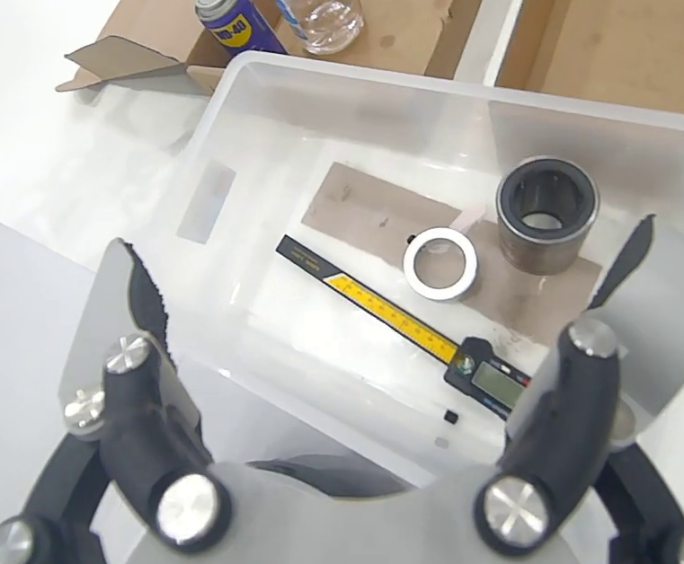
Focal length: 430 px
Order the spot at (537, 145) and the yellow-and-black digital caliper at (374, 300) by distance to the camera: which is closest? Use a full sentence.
Of the spot at (537, 145) and the yellow-and-black digital caliper at (374, 300), the camera is closer to the spot at (537, 145).

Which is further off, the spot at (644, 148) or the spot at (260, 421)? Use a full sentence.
Measured from the camera, the farther of the spot at (644, 148) and the spot at (260, 421) is the spot at (260, 421).

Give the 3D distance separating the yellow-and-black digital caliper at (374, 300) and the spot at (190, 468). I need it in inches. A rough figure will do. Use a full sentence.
The Euclidean distance from the yellow-and-black digital caliper at (374, 300) to the spot at (190, 468) measures 10 inches.

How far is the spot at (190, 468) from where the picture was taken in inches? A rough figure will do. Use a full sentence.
The distance from the camera to the spot at (190, 468) is 3 inches.

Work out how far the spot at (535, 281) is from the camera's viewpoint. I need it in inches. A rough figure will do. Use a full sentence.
Seen from the camera, the spot at (535, 281) lies at a depth of 11 inches.

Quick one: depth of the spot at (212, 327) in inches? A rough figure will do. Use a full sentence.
The camera is separated from the spot at (212, 327) by 14 inches.

